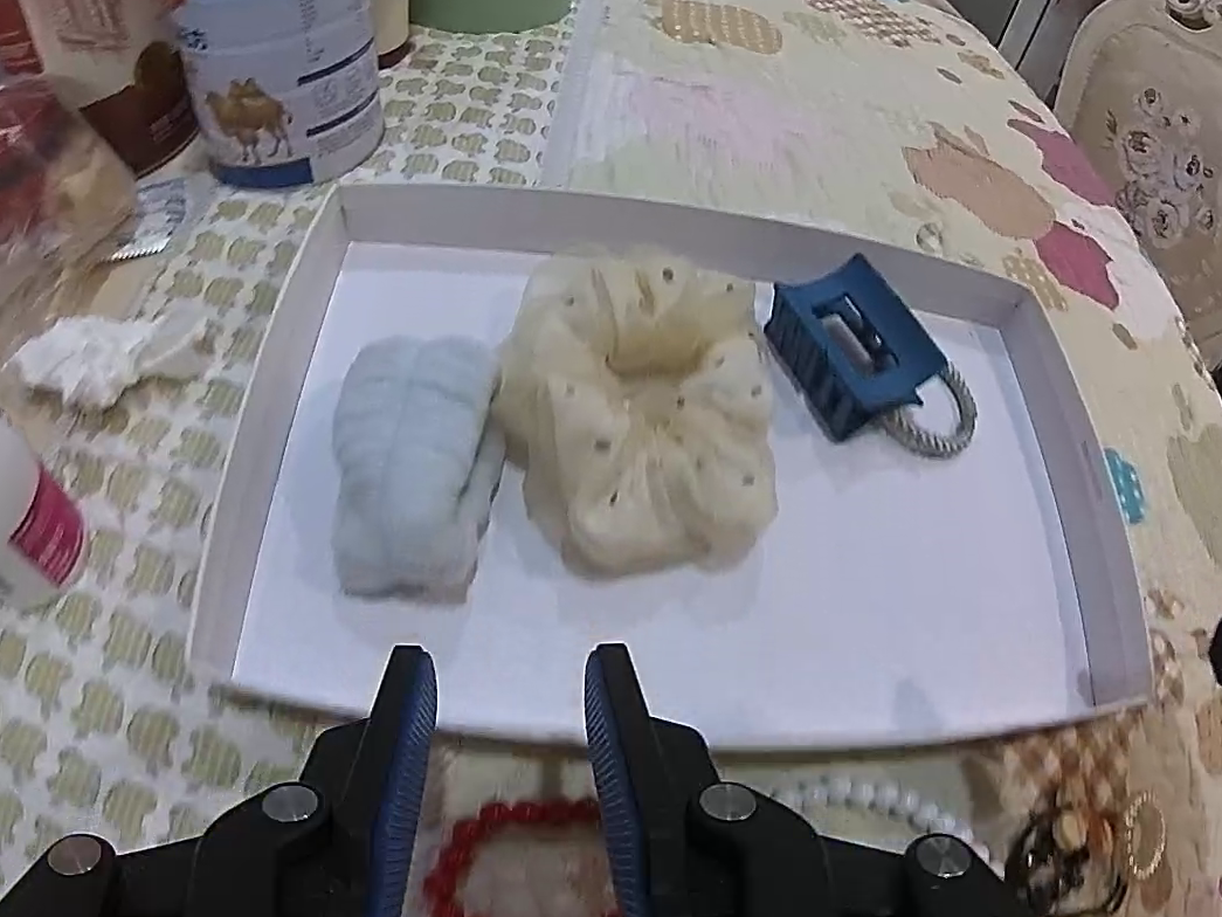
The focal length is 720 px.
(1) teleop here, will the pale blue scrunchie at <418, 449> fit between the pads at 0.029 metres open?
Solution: No
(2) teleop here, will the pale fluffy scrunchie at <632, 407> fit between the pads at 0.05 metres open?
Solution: No
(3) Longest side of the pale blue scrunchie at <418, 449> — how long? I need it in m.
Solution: 0.080 metres
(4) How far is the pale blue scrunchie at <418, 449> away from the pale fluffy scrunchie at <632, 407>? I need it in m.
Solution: 0.070 metres
